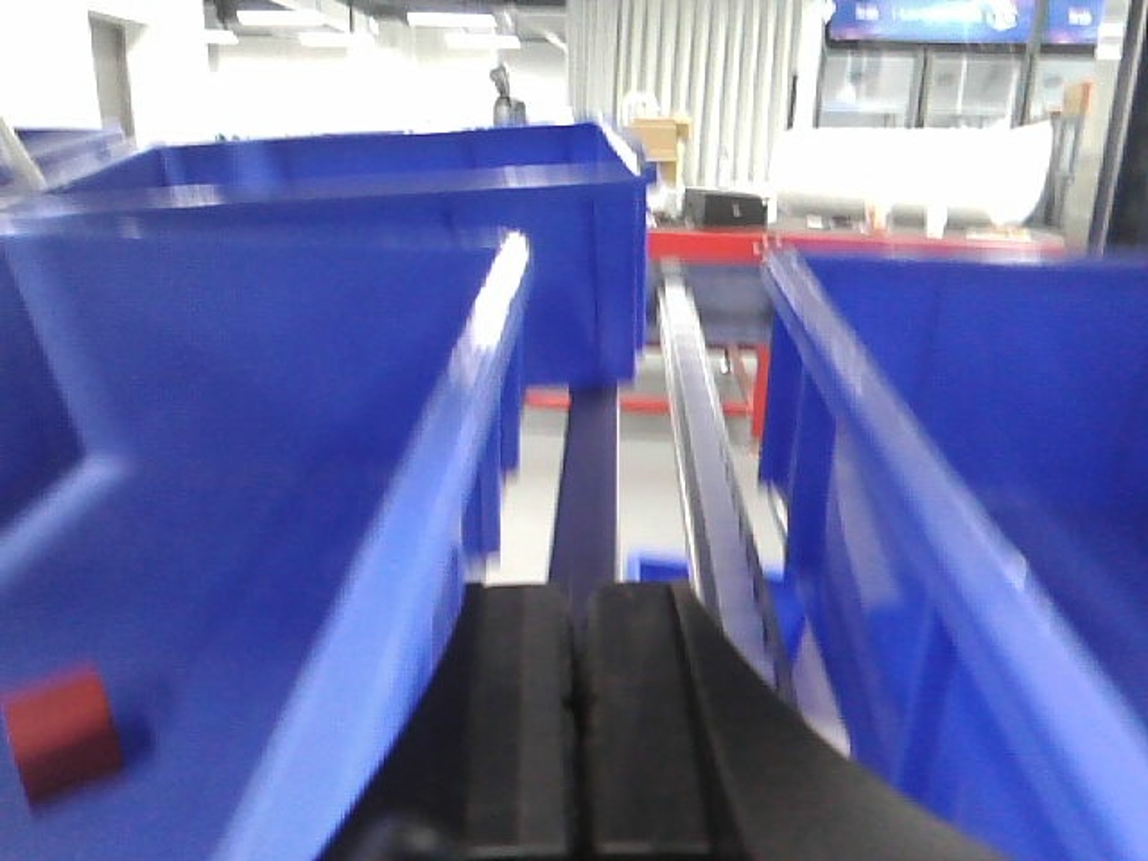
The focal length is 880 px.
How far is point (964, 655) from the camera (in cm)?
24.3
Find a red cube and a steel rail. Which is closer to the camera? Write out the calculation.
Red cube: at (60, 732), depth ≈ 35.2 cm
Steel rail: at (707, 469), depth ≈ 67.0 cm
Compare the depths: 35.2 < 67.0
Closer to the camera: red cube
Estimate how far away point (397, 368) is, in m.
0.58
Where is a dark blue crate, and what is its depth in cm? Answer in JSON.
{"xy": [234, 451], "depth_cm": 60.7}
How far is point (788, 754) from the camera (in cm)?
7.7
